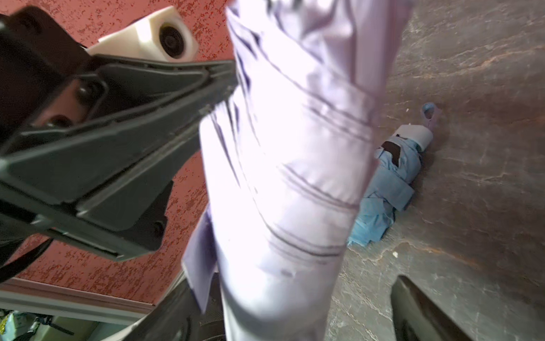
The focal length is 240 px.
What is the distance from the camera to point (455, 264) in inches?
9.26

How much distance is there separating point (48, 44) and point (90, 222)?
2.76 inches

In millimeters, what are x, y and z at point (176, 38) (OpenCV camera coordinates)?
(-67, -87, 168)

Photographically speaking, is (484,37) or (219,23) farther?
(219,23)

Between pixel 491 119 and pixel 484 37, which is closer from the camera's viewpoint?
pixel 491 119

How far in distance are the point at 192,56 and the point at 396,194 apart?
0.263 metres

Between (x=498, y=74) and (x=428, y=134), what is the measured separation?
125mm

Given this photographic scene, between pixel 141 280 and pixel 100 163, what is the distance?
0.606 metres

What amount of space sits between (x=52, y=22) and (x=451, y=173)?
36.2 cm

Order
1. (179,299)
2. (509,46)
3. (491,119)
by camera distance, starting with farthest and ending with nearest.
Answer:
(509,46)
(491,119)
(179,299)

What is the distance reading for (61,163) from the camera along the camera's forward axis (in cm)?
8.2

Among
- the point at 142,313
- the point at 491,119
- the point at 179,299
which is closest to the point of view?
the point at 179,299

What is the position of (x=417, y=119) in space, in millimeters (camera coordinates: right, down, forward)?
(221, -73, 339)

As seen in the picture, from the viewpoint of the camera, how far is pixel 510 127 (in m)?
0.249

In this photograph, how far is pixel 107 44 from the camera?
0.147 meters

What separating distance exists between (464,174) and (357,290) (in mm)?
184

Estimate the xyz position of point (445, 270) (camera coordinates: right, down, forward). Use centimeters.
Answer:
(18.2, 9.7, 23.9)

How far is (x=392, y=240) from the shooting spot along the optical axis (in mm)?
289

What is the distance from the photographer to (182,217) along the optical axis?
57.6 centimetres

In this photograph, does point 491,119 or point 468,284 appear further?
point 491,119

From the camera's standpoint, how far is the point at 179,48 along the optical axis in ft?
0.558

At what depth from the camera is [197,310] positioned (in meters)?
0.100

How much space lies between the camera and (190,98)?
8.5 centimetres
